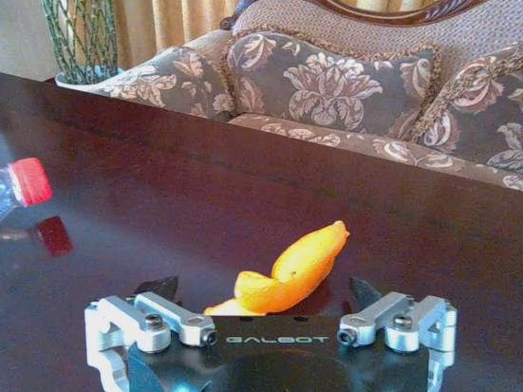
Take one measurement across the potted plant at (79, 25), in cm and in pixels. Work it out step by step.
Physical size ≈ 29.4 cm
Endpoints: (50, 31), (113, 19)
Size in the image = √((113 - 50)² + (31 - 19)²) = 64 px
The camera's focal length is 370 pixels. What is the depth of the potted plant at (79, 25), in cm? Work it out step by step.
Distance = focal length × physical size / size in the image = 370 × 29.4 / 64 = 170.0 cm
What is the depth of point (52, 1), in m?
1.679
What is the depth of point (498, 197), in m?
0.291
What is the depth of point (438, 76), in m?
1.165
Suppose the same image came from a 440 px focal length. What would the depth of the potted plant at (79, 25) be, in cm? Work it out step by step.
Distance = focal length × physical size / size in the image = 440 × 29.4 / 64 = 202.1 cm
